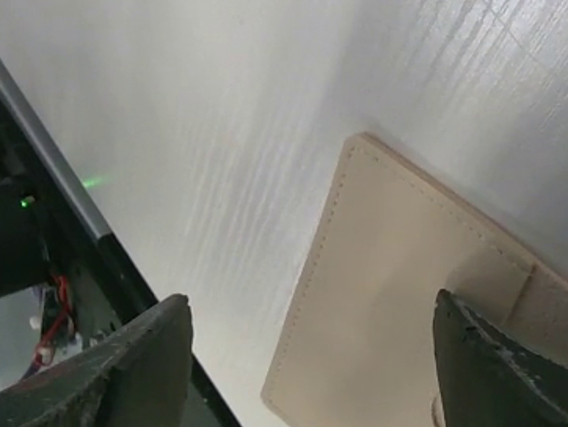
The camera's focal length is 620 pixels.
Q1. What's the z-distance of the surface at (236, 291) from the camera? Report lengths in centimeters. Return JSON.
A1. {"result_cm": 23.5}

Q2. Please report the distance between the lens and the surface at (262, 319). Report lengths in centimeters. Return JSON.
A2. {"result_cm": 22.5}

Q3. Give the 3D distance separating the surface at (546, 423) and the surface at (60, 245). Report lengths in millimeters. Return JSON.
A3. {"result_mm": 318}

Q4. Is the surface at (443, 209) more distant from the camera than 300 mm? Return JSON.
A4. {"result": false}

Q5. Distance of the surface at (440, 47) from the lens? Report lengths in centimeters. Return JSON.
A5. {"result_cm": 13.0}

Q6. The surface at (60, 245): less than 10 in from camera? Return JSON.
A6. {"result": false}

